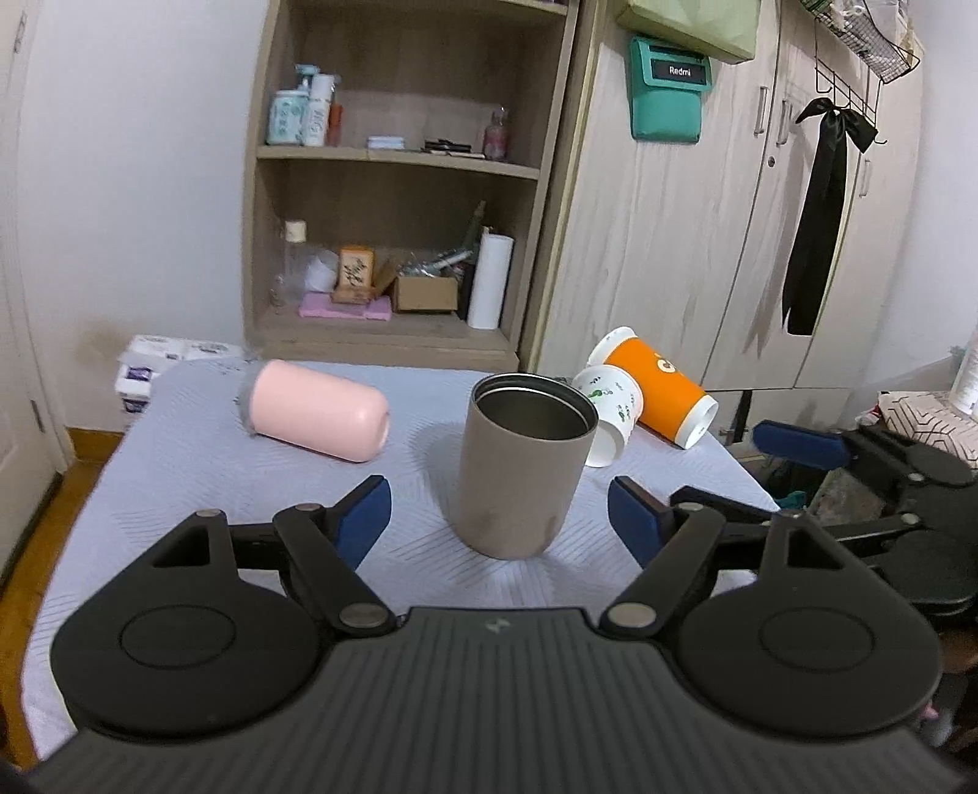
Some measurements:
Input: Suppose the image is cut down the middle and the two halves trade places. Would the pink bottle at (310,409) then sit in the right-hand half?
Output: yes
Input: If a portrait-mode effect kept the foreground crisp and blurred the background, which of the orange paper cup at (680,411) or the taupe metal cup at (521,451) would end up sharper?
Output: the taupe metal cup
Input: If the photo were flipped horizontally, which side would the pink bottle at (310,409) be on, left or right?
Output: right
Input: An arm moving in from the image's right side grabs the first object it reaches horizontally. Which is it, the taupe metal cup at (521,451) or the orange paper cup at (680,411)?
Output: the orange paper cup
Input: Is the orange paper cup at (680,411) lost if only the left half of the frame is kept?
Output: yes
